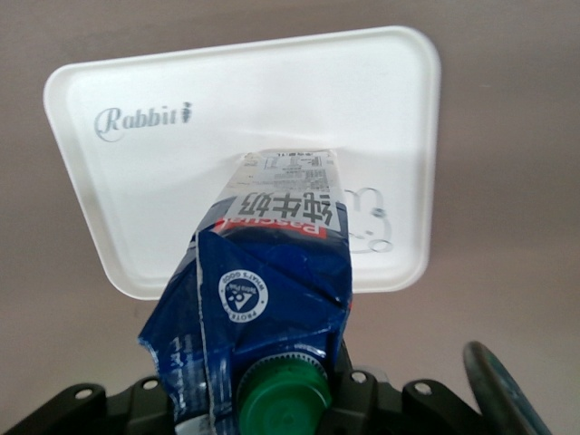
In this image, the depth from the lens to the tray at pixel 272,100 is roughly 26.6 centimeters.
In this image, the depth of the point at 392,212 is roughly 29.8 centimeters.
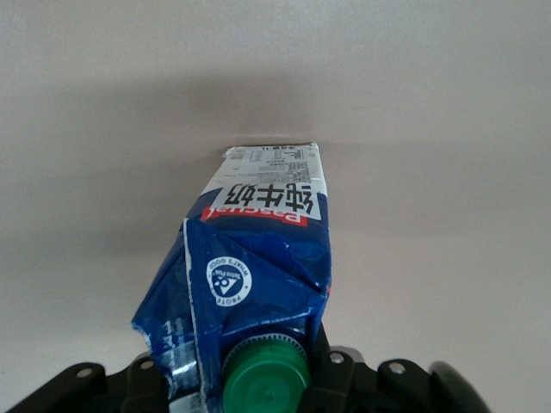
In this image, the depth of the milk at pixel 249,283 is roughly 10.9 centimeters.
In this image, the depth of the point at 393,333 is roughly 37.6 centimeters.
